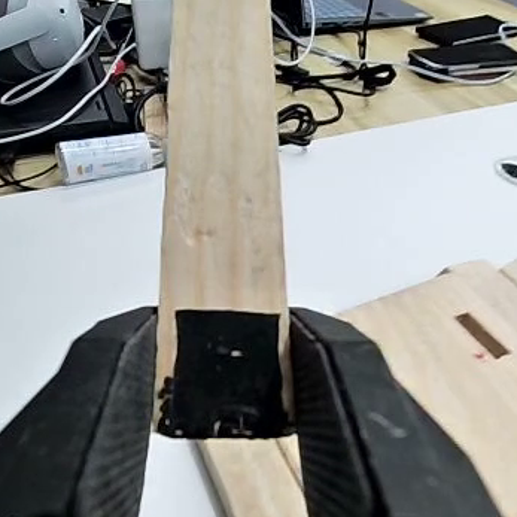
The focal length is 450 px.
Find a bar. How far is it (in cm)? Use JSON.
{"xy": [225, 161], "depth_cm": 11.4}
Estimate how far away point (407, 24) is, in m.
0.79
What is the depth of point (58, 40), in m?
0.49
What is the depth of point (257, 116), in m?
0.12
